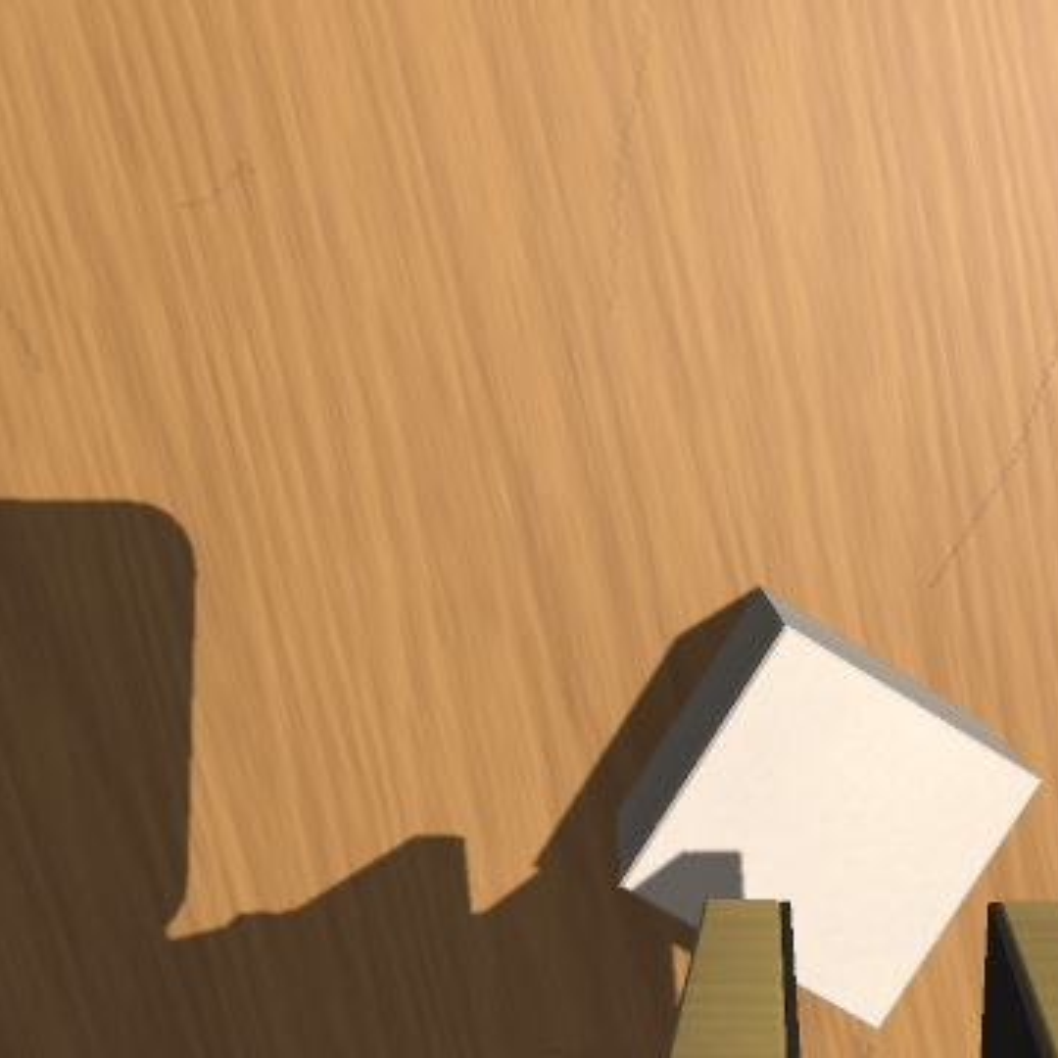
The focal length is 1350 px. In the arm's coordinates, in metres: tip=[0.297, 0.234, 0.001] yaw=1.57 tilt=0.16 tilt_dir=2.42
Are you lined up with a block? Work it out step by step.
Block: at (821, 803)
Where the gripper would land: (801, 816)
Gap right in the picture ≈ 0.002 m
Gap up in the picture ≈ 0.001 m
Picture right, in the arm's axes = (cos(yaw), sin(yaw)) = (cos(1.57), sin(1.57)) = (0.001, 1.000)
Picture up, in the arm's axes = (-sin(yaw), cos(yaw)) = (-1.000, 0.001)
Move = gap right × picture right + gap up × picture up = 0.002 × (0.001, 1.000) + 0.001 × (-1.000, 0.001) = (-0.001, 0.002) m
Goal = tip + move = (0.297, 0.234) + (-0.001, 0.002) = (0.296, 0.236) m
Distance to move = √((-0.001)² + 0.002²) = 0.002 m
Lined up (within 0.02 m)? 0.002 < 0.02, so yes
